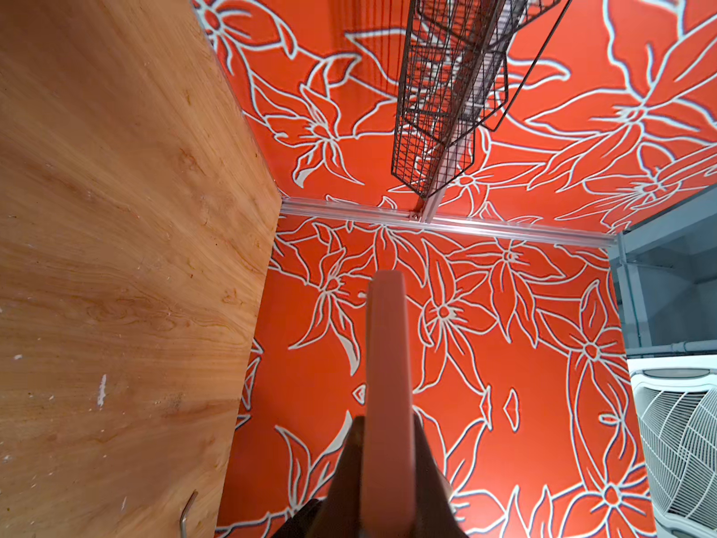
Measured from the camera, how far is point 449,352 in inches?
29.68

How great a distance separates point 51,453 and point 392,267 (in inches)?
26.22

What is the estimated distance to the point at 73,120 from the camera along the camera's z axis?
25.7 centimetres

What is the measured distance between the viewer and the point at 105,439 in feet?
1.070

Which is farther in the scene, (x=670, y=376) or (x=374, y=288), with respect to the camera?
(x=670, y=376)

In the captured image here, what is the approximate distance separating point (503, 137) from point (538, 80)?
0.116m

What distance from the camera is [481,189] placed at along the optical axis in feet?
2.278

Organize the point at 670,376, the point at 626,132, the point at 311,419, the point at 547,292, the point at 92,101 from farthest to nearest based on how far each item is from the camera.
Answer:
the point at 670,376
the point at 547,292
the point at 311,419
the point at 626,132
the point at 92,101

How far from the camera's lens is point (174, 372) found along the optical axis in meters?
0.425

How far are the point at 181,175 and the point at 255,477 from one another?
0.617m

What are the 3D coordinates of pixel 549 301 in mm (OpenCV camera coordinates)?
(519, 81, 785)

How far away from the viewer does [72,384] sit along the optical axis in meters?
0.284

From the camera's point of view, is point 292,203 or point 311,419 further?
point 292,203

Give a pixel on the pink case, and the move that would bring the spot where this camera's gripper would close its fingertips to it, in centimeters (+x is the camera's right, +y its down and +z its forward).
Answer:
(386, 373), offset (0.1, -2.3, -1.9)

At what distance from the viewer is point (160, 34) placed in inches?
13.12

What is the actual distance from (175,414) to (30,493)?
179 millimetres

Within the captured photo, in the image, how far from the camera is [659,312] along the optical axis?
7.265ft

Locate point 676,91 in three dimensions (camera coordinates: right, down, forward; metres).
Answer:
(0.471, -0.245, 0.405)
